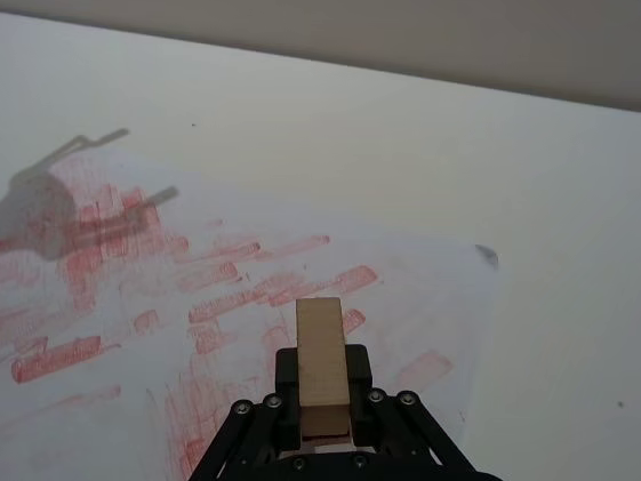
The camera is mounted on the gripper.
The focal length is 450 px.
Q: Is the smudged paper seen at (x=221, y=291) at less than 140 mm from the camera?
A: No
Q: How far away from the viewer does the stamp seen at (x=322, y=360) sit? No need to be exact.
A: Maybe 156 mm.
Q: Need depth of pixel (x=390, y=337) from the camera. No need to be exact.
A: 210 mm, roughly.
